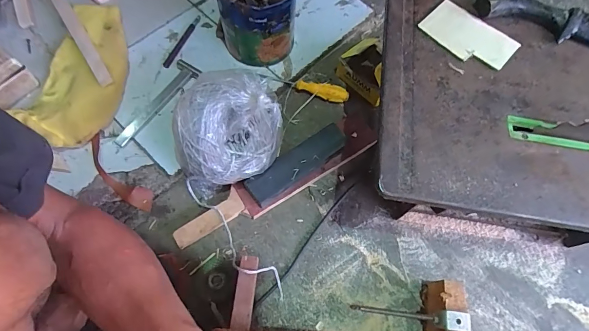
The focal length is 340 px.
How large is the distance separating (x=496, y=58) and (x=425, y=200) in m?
0.232

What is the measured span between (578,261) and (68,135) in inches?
35.81

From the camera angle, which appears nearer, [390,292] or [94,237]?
[94,237]

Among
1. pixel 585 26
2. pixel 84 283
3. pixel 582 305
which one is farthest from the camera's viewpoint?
pixel 582 305

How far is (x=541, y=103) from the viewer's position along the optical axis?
43.2cm

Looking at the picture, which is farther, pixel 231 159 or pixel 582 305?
pixel 582 305

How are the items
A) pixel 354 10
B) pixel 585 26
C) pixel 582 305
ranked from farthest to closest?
pixel 354 10 > pixel 582 305 > pixel 585 26

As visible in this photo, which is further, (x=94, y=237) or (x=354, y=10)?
(x=354, y=10)

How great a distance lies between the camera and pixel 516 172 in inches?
15.22

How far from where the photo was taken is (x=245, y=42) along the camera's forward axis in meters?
0.659

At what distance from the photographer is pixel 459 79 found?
17.23 inches

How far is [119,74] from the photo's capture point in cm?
62.8

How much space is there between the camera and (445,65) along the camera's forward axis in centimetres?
44.6

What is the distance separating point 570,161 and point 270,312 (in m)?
0.456

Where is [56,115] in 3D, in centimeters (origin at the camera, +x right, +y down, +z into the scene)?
(-40.7, -8.5, 58.0)

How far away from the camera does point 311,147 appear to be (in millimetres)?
598

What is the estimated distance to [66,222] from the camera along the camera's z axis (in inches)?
13.19

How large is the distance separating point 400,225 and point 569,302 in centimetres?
29.8

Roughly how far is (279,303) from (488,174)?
361 millimetres

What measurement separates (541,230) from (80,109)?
0.853 m

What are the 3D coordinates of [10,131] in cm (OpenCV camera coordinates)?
(-21.8, -2.6, 26.0)

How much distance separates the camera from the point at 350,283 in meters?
0.561

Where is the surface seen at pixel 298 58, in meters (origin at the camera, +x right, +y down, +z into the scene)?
(0.009, -0.234, 0.738)
